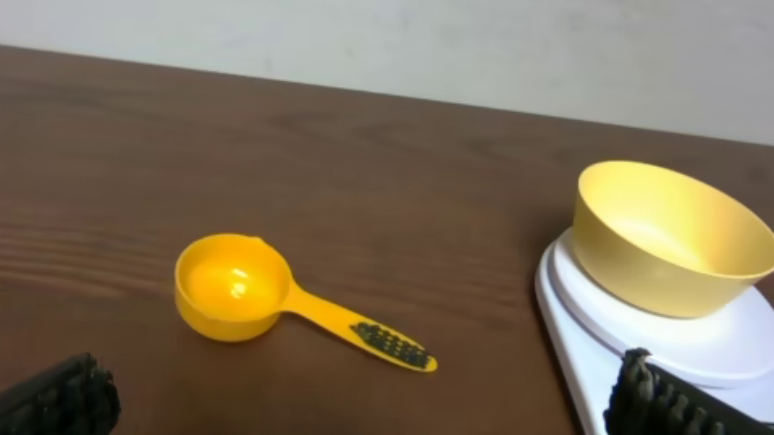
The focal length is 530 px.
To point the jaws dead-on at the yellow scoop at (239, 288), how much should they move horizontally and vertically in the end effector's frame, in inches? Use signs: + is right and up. -2.9, -4.2
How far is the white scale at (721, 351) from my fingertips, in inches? 11.2
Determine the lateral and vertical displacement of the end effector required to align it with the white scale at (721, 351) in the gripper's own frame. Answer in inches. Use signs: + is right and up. 7.8, -5.1
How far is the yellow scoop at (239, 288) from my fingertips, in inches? 9.0
